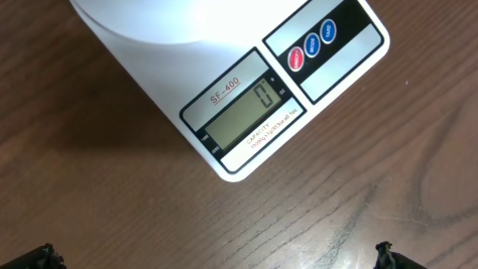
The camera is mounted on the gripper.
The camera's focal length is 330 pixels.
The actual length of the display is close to five centimetres.
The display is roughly two centimetres across.
